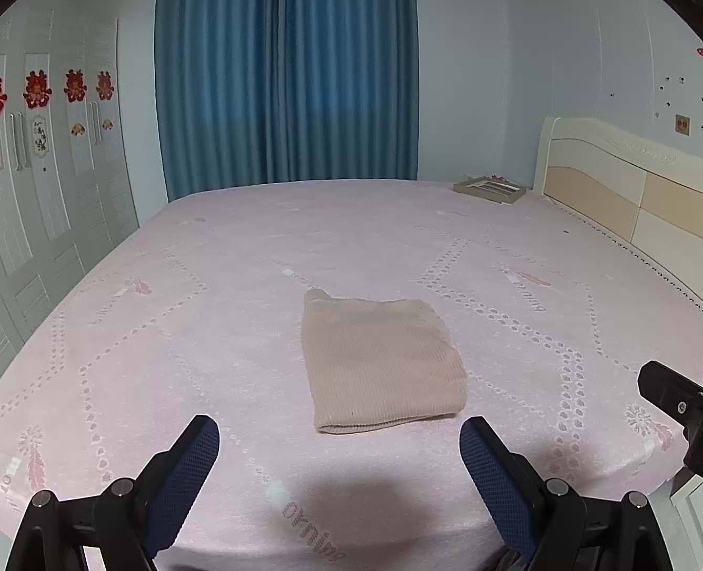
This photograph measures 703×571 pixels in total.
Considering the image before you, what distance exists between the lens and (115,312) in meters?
0.612

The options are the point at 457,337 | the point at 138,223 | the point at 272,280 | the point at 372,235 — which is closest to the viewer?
the point at 457,337

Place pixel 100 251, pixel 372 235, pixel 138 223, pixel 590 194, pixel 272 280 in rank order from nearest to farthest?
pixel 272 280 < pixel 372 235 < pixel 590 194 < pixel 100 251 < pixel 138 223

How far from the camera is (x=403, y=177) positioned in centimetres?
234.3

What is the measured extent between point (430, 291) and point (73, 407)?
2.377 feet

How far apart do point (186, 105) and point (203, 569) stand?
250.9 centimetres

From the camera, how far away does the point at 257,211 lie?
121.4cm

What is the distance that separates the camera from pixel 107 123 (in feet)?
5.437

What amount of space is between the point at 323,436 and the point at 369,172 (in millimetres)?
2210

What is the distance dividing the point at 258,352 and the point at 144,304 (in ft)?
1.165

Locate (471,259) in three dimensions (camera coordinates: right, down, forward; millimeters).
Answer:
(322, -76, 838)

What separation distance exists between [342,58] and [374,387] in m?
2.294

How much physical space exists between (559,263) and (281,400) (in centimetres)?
90.5

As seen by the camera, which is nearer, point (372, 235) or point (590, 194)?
point (372, 235)

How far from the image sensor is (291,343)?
521mm

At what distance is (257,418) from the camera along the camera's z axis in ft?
1.256

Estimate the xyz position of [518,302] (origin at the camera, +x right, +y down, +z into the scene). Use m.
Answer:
(0.371, 0.027, 0.655)

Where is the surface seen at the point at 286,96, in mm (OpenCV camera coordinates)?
(-421, -1314, 1924)

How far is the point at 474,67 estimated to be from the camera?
6.396ft

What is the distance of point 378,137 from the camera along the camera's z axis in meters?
2.189

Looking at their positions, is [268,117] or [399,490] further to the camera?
[268,117]

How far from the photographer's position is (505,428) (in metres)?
0.362

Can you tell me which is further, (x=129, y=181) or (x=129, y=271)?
(x=129, y=181)
